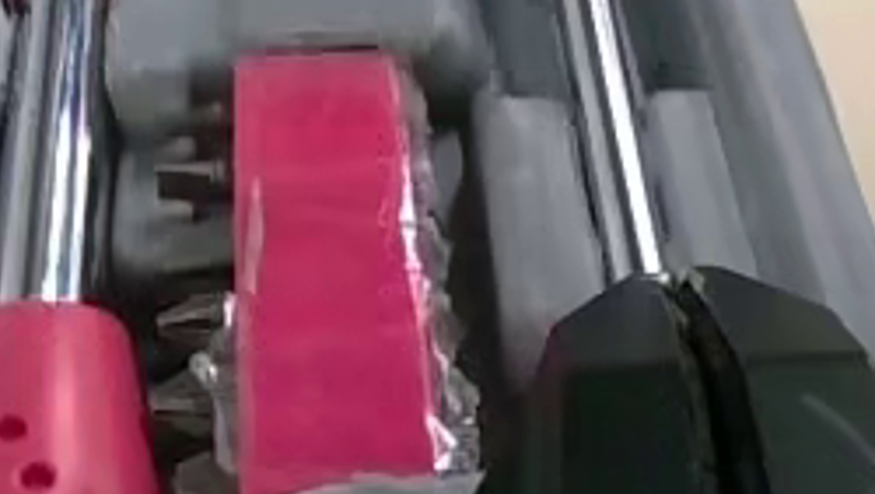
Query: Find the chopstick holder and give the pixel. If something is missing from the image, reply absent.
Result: absent
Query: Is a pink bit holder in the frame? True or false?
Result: true
